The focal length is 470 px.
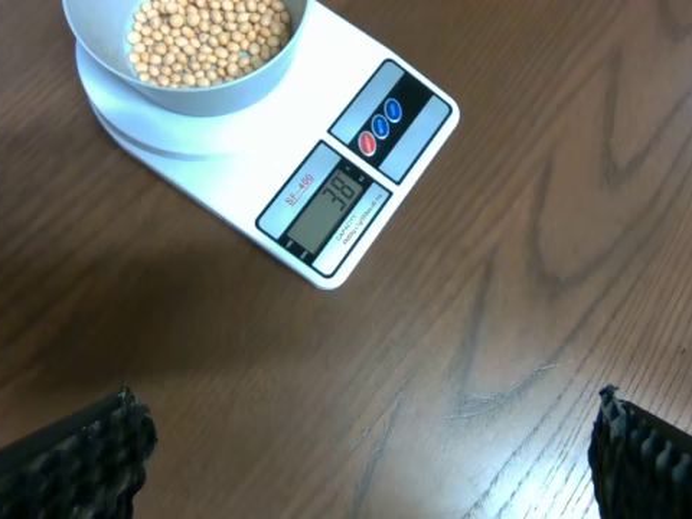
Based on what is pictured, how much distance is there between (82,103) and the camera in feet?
1.009

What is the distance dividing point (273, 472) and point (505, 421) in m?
0.139

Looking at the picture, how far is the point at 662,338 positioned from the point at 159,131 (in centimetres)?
33.4

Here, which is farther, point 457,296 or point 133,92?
point 457,296

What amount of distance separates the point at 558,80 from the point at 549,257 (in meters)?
0.135

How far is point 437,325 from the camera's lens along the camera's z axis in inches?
11.30

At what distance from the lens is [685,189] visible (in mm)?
317

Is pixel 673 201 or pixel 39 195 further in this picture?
pixel 673 201

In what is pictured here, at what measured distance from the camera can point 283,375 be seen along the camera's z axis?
0.276 meters

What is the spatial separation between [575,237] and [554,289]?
0.132 ft

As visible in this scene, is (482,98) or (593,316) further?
(482,98)

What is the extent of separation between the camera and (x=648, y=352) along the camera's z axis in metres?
0.290

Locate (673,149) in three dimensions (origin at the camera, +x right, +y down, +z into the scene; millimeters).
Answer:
(239, -81, 324)

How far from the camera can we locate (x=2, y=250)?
284 millimetres

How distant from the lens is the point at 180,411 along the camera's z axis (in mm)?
269

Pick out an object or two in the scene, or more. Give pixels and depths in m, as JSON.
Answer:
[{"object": "display", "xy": [336, 195], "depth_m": 0.283}]

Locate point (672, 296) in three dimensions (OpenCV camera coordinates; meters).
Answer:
(0.220, 0.025, 0.299)

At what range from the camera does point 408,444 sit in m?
0.270
